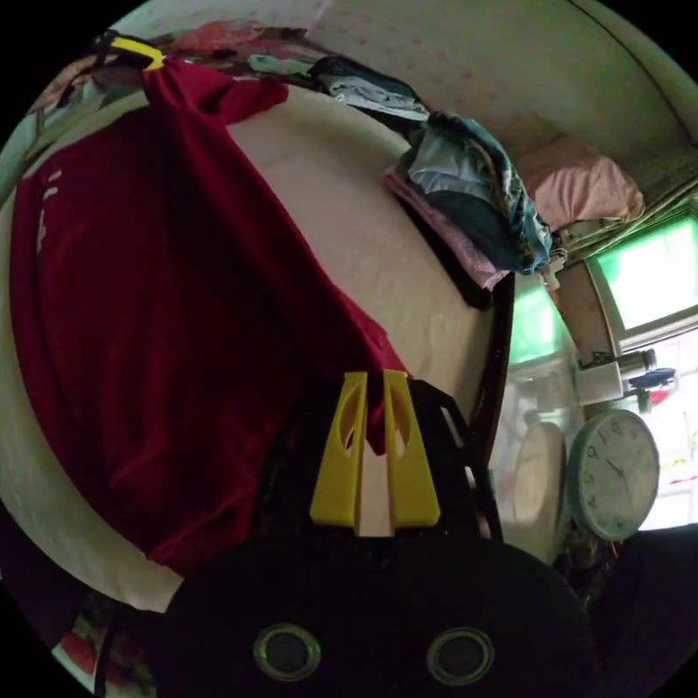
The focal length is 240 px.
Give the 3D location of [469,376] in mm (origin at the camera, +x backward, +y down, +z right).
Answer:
(-315, 36, 169)

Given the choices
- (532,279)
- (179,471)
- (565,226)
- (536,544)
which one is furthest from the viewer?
(565,226)

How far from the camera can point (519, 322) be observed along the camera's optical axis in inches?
14.64

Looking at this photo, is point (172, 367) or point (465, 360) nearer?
point (172, 367)

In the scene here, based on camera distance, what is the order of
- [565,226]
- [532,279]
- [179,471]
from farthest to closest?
1. [565,226]
2. [532,279]
3. [179,471]

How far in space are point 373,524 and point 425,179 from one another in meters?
0.42

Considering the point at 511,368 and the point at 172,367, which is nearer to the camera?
the point at 172,367

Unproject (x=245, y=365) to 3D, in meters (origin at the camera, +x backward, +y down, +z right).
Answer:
(-0.180, 0.012, -0.080)

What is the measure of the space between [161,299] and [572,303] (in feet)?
4.60

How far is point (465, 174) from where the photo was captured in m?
0.26

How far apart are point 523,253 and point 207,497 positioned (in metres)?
0.46

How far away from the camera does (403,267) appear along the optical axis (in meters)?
0.32

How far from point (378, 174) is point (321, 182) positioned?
135 millimetres

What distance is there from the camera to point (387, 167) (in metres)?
0.40

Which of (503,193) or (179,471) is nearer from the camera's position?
(179,471)

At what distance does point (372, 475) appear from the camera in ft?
0.70

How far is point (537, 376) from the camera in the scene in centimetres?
35.6

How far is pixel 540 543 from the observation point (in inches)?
9.44

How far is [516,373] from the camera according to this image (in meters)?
0.31

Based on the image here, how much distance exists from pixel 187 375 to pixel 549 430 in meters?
0.53

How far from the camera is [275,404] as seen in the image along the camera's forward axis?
0.18 meters

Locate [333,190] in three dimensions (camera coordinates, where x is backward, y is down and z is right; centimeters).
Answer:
(-30.9, -22.4, -2.5)

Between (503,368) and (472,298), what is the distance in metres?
0.13
